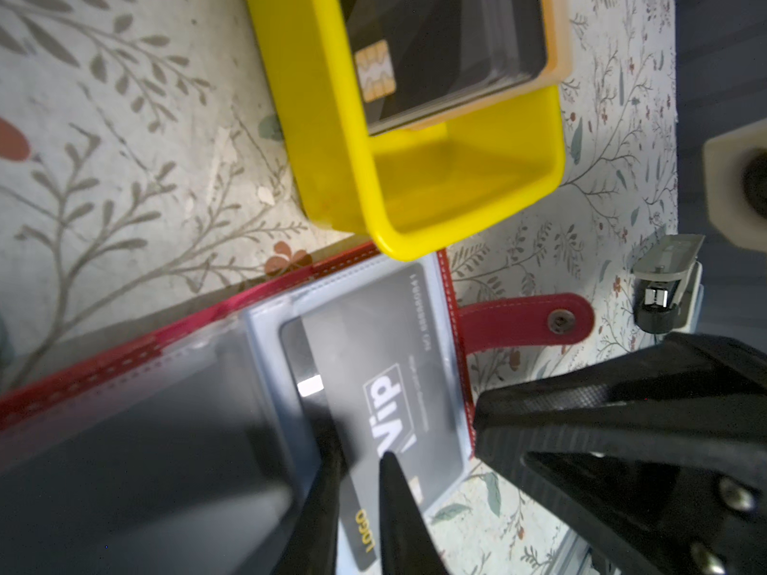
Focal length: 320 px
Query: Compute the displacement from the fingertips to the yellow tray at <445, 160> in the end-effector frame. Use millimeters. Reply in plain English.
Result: Move the gripper 38 millimetres to the right, 72 millimetres up and 80 millimetres forward.
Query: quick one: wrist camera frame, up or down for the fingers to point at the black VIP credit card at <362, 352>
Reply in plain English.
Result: Move the hand up.
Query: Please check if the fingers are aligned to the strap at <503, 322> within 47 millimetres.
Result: no
